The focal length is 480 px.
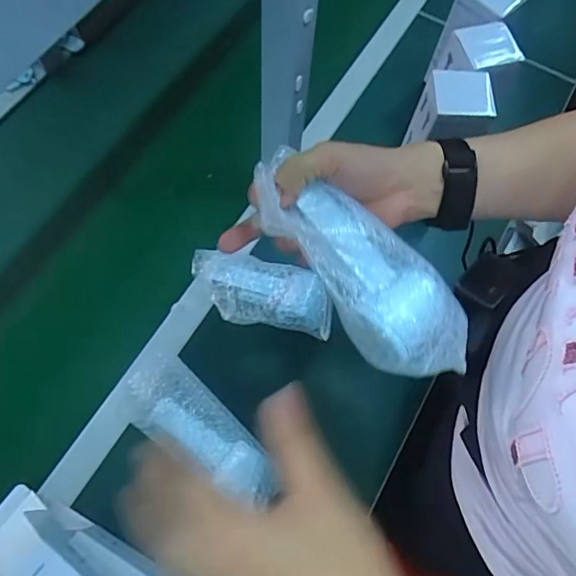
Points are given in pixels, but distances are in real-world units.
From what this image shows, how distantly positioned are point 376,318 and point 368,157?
0.388ft

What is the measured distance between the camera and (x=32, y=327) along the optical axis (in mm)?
993

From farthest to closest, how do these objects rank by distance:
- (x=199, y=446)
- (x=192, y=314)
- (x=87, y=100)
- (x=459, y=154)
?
(x=87, y=100) > (x=192, y=314) > (x=199, y=446) > (x=459, y=154)

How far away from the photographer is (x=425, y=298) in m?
0.34

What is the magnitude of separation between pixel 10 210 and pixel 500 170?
0.78m

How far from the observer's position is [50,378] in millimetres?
1058

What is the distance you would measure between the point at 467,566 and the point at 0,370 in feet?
3.04

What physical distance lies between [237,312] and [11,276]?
557 millimetres

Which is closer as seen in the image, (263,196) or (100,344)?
(263,196)

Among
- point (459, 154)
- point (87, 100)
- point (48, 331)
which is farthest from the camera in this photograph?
point (48, 331)

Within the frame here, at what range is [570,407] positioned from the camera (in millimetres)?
210

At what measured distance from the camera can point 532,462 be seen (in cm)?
22.8

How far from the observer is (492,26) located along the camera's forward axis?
65.8 cm

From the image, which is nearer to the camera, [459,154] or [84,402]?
[459,154]

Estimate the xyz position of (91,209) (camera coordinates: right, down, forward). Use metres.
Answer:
(-0.384, -0.154, 0.945)

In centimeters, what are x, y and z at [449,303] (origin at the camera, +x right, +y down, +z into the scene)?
(11.3, 1.1, 33.6)

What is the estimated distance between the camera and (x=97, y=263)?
3.419ft

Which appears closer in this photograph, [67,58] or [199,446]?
[199,446]

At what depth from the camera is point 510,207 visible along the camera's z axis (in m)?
0.38

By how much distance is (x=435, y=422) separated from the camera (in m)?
0.56

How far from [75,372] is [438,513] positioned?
2.748ft

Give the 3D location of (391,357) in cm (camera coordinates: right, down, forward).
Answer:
(7.3, 4.8, 33.8)

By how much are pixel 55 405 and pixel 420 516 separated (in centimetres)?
85.9
